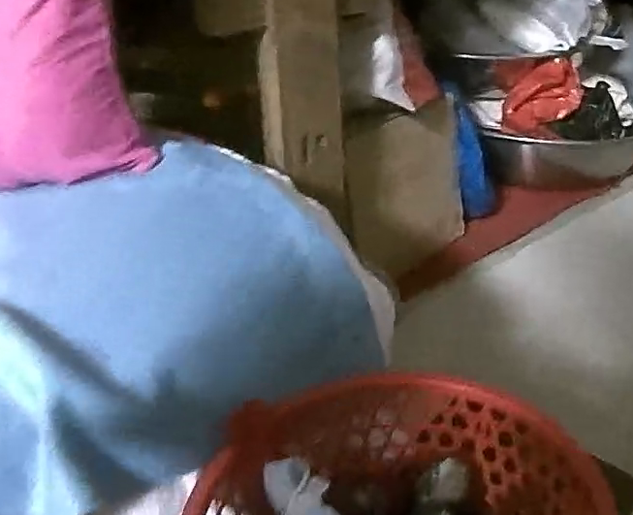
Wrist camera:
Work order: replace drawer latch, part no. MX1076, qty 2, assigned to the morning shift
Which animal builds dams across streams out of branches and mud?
Beavers build dams across streams out of branches and mud.
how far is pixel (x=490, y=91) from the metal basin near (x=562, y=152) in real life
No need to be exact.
21 centimeters
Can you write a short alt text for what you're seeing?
A red plastic basket stands beside a surface draped in light blue fabric, with metal basins holding plastic bags in the background.
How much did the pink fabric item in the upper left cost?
I can't tell its price from the photo.
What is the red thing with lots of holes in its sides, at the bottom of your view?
It's a plastic basket.
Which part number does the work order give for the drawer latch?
MX1076
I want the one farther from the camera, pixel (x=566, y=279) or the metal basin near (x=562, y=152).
The metal basin near (x=562, y=152)
